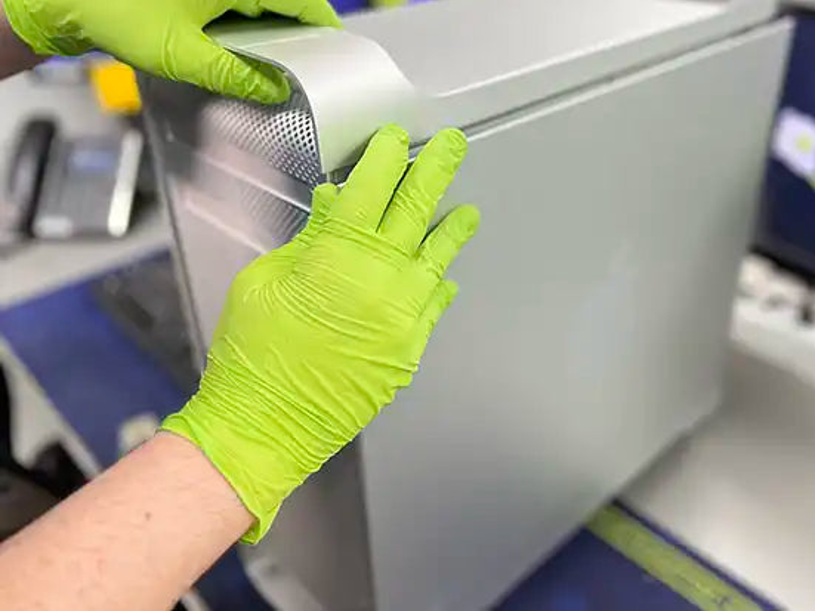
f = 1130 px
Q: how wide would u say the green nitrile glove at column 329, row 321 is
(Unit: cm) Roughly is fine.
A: 11
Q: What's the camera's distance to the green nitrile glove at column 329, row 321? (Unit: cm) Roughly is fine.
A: 62
